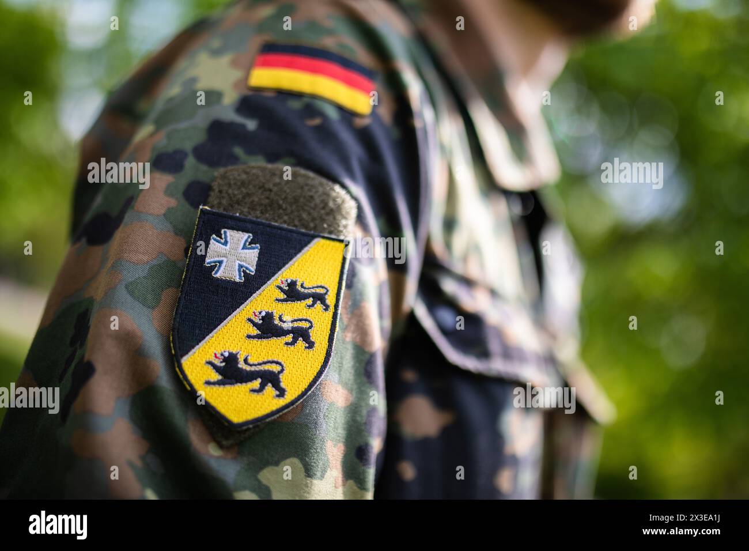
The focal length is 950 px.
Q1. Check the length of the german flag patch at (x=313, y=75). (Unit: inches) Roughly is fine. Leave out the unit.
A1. 2

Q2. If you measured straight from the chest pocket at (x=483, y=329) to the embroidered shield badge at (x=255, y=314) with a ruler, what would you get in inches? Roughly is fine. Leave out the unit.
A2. 5

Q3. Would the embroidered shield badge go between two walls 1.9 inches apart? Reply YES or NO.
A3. NO

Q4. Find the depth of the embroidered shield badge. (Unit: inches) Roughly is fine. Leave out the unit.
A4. 14

